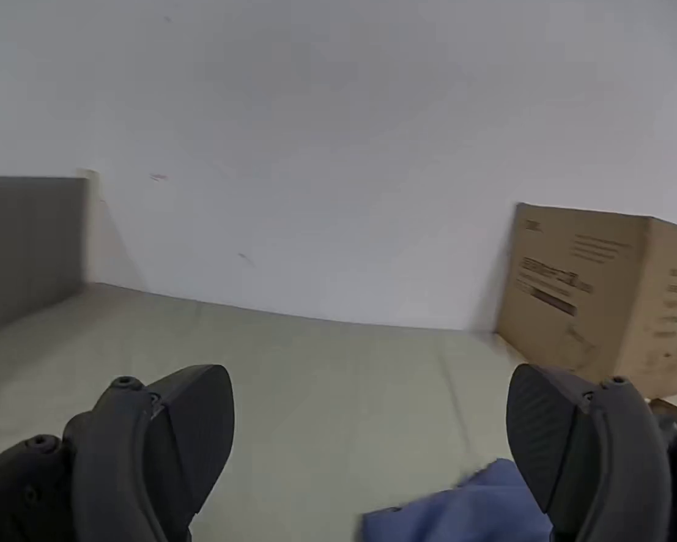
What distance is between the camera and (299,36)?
98.2 centimetres

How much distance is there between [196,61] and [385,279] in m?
0.995

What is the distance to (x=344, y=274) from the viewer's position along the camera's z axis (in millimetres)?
1152

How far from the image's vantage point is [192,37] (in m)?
0.952

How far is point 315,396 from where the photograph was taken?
74.6 cm

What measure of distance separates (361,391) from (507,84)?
115.2 centimetres

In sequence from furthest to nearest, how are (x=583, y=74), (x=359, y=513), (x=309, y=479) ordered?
(x=583, y=74)
(x=309, y=479)
(x=359, y=513)

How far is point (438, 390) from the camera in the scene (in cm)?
81.8

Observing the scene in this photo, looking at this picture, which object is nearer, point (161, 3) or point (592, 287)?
point (592, 287)

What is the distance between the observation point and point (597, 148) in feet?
3.617

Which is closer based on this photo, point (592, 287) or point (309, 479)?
point (309, 479)

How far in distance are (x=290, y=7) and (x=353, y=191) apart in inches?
27.36

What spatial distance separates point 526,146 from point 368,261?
2.399ft

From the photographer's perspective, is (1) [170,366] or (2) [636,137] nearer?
(1) [170,366]

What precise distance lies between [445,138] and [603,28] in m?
1.041

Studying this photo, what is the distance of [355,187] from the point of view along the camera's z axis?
1.099 meters

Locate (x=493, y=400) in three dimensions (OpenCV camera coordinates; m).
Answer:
(0.371, 0.333, 0.771)

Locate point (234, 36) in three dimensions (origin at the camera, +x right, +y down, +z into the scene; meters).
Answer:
(-0.374, -0.777, 0.965)

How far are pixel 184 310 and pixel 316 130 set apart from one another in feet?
2.461

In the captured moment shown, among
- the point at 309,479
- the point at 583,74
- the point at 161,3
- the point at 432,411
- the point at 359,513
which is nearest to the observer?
the point at 359,513

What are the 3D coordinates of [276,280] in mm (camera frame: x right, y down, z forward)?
(-204, 34, 1140)

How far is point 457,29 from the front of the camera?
1003 millimetres

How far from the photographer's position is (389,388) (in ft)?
2.667
